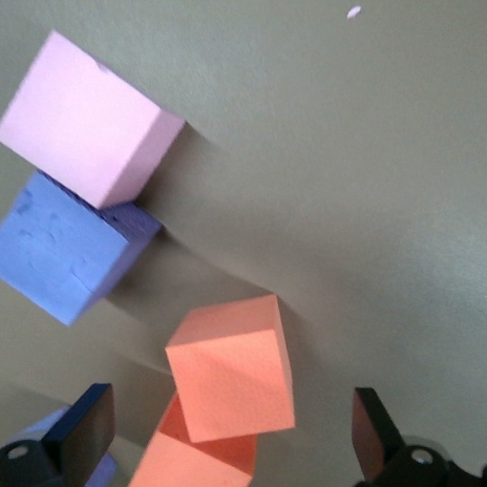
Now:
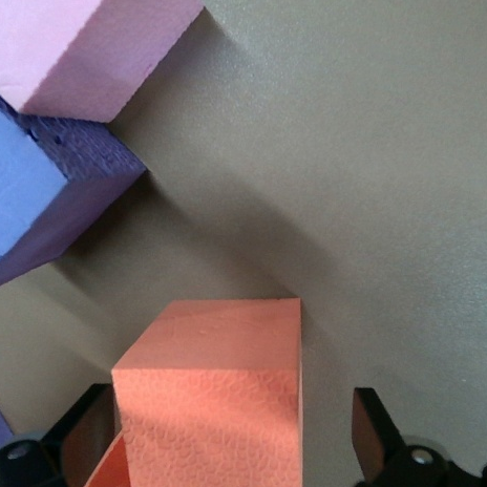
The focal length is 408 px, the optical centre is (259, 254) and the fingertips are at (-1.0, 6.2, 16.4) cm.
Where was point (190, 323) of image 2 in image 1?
[206, 319]
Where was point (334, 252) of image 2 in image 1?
[294, 261]
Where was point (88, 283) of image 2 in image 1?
[131, 307]
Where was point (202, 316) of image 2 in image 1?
[212, 314]
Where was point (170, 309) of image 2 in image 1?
[190, 314]
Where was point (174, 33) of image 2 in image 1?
[170, 140]
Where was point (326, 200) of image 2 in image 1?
[283, 228]
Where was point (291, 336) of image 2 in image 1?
[270, 315]
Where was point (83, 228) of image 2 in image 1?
[126, 269]
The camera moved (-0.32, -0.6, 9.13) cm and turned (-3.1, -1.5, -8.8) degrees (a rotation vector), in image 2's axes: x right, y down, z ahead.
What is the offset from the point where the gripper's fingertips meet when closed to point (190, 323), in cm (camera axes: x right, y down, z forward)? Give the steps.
Match in image 1: (206, 319)
Lens distortion: small
Without the rotation = (206, 319) rotated by (3.1, 1.5, 8.8) degrees = (210, 288)
Disparity in y = 288 − 323 = -35 px
Pixels from centre = 288 − 254 = 34 px
Depth = (focal length × move down − pixels from centre × move ahead) / disparity = (408 × (-0.6) − 34 × 9.13) / (-35) = (-244.8 − 310.42) / (-35) = -555.22 / (-35) = 15.9 cm
Right of the camera = (x − centre x) × depth / focal length = (190 − 259) × 15.9 / 408 = -2.7 cm
Down from the camera = (y − centre y) × depth / focal length = (323 − 254) × 15.9 / 408 = 2.7 cm
Offset = (right, down, depth) − fingertips = (-2.7, 2.7, 15.9) − (-1.0, 6.2, 16.4) = (-1.7, -3.5, -0.5) cm
Between the fingers? no
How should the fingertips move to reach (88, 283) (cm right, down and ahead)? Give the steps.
Match in image 1: (131, 307)
Lens distortion: small
Without the rotation = (131, 307) rotated by (3.1, 1.5, 8.8) degrees = (138, 265)
Disparity in x = 138 − 88 = 50 px
Pixels from centre = 138 − 259 = -121 px
Depth = (focal length × move right − pixels from centre × move ahead) / disparity = (408 × (-0.32) − (-121) × 9.13) / 50 = (-130.56 − (-1104.73)) / 50 = 974.17 / 50 = 19.5 cm
Right of the camera = (x − centre x) × depth / focal length = (88 − 259) × 19.5 / 408 = -8.2 cm
Down from the camera = (y − centre y) × depth / focal length = (283 − 254) × 19.5 / 408 = 1.4 cm
Offset = (right, down, depth) − fingertips = (-8.2, 1.4, 19.5) − (-1.0, 6.2, 16.4) = (-7.2, -4.8, 3.1) cm
Between the fingers? no
